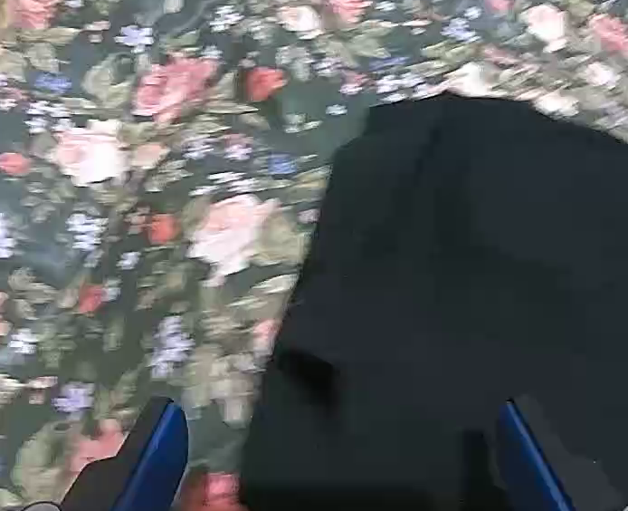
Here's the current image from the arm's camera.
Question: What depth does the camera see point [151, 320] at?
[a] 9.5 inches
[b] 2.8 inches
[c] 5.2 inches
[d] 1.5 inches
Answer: a

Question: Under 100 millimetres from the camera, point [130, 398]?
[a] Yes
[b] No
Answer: b

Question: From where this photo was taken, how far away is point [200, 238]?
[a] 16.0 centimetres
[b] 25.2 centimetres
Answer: b

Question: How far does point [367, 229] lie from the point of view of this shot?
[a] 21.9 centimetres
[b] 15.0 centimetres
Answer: a

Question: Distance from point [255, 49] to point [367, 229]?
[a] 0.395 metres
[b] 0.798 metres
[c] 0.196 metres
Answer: c

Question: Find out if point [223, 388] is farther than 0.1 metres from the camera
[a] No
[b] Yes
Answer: b

